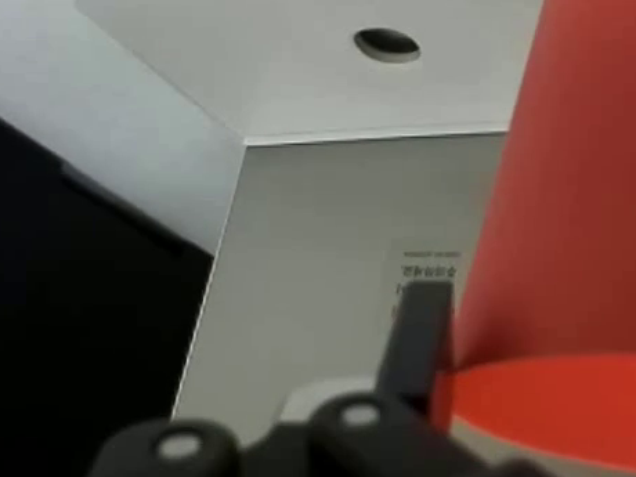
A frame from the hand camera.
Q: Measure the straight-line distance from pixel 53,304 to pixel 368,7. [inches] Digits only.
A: 10.9
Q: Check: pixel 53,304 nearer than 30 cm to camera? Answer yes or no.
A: No
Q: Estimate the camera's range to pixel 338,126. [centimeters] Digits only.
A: 37.5
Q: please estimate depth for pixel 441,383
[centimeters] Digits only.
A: 13.4
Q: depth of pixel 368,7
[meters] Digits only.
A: 0.300
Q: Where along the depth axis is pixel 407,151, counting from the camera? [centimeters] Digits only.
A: 36.9
